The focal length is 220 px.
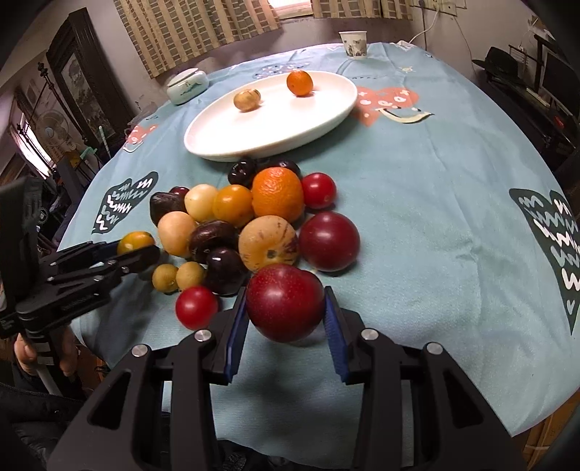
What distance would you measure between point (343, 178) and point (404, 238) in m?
0.082

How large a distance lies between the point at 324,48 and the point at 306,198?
0.674 m

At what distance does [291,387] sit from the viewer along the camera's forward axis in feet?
0.368

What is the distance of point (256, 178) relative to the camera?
0.562 feet

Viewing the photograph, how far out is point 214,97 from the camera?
0.456 m

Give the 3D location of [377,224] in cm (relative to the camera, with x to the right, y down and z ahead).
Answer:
(6.9, -1.0, 16.1)

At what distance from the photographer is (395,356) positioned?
6.2 centimetres

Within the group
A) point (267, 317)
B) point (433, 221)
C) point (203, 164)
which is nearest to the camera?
point (267, 317)

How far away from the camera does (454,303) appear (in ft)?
0.354

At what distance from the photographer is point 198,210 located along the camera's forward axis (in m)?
0.191

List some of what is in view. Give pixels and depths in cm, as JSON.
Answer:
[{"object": "red plum", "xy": [285, 303], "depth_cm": 9.4}]

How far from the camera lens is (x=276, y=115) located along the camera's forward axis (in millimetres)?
291

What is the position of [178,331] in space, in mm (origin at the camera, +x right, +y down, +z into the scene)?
(-87, 76, 151)

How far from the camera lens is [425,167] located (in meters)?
0.177

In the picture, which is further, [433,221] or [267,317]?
[433,221]

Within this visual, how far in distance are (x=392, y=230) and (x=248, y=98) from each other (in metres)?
0.299

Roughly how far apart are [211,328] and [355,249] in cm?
9.6

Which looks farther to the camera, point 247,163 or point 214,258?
point 247,163
